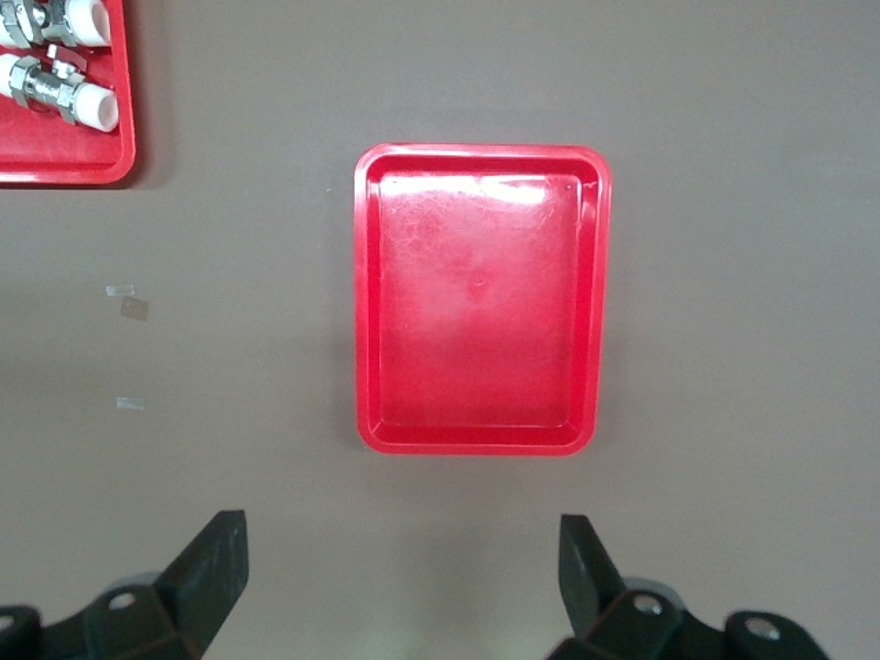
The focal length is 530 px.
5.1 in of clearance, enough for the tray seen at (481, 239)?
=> No
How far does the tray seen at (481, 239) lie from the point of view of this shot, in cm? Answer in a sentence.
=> The tray seen at (481, 239) sits 57.9 cm from the camera.
